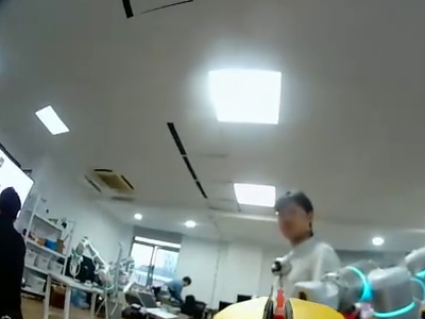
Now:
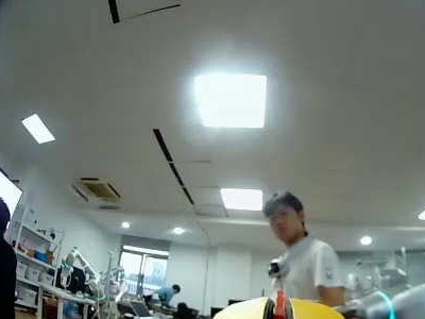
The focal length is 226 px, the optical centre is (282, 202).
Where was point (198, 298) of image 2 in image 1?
[207, 291]
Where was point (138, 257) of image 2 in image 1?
[149, 249]
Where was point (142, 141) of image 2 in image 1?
[156, 135]
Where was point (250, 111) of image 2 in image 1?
[265, 106]
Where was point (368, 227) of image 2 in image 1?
[380, 227]
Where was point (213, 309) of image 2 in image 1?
[221, 304]
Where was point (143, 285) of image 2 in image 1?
[154, 276]
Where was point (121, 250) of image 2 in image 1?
[133, 241]
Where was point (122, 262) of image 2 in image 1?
[133, 253]
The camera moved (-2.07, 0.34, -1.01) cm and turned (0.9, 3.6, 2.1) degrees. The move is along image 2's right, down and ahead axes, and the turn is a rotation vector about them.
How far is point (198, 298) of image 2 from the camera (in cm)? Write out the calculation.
Match in image 1: (207, 291)
Lens distortion: too large to triangulate
Depth ≈ 455.4 cm
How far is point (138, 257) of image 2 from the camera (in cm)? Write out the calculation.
Match in image 1: (149, 249)
Lens distortion: too large to triangulate
Depth ≈ 484.2 cm
